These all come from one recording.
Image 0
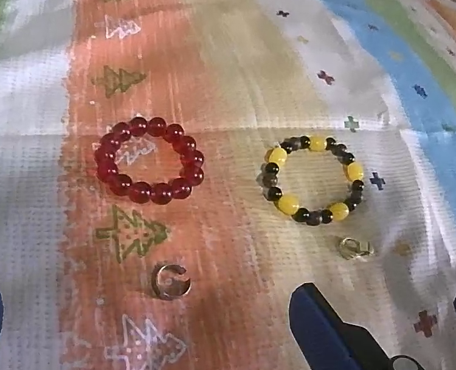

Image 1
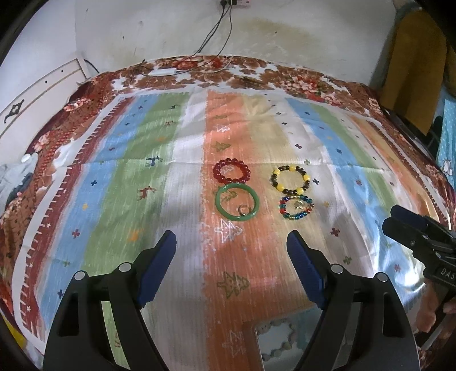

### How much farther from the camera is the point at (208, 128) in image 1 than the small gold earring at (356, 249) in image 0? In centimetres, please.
17.7 centimeters

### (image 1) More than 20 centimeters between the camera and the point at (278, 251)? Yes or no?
yes

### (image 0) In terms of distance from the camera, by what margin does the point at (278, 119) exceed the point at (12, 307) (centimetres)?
approx. 12.9 centimeters

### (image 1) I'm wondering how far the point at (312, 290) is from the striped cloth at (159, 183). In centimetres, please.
approx. 28.9 centimeters

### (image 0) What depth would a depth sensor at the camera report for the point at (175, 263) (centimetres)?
approx. 20.6 centimeters

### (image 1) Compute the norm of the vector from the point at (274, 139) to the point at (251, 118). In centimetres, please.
approx. 11.1 centimeters

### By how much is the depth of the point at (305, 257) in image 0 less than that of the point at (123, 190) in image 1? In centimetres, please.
4.7 centimeters

